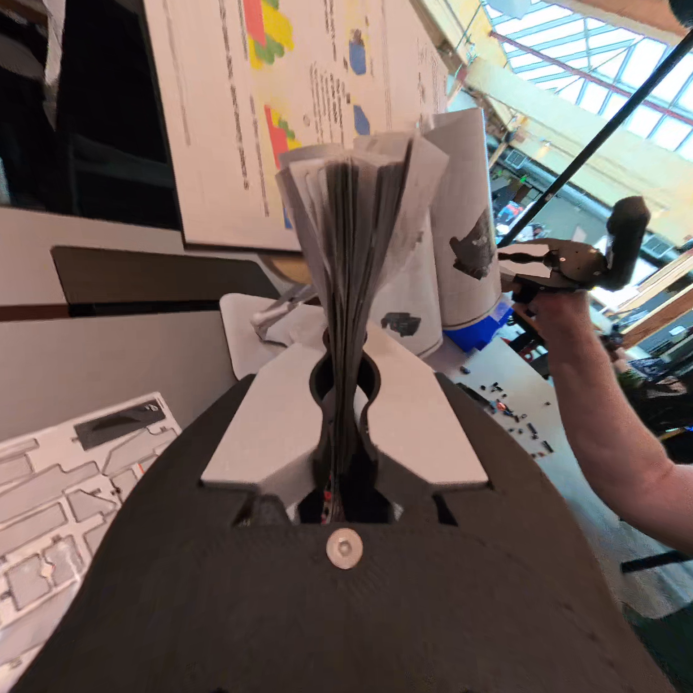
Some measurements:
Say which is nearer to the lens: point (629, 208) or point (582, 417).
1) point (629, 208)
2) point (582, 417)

1) point (629, 208)

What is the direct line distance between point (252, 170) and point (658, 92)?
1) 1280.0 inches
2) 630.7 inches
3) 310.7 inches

3) 310.7 inches

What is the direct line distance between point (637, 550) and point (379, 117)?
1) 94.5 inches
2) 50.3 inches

1) 94.5 inches

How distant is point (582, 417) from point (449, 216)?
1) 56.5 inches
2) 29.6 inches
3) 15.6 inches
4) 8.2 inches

3) 15.6 inches

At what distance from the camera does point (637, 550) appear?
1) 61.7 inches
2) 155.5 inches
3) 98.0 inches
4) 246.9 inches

1) 61.7 inches

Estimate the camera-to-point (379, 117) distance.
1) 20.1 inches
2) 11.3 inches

2) 11.3 inches

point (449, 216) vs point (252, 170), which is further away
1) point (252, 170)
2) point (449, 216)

2) point (449, 216)

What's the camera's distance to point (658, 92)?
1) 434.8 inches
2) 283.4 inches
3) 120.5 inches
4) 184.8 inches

4) 184.8 inches

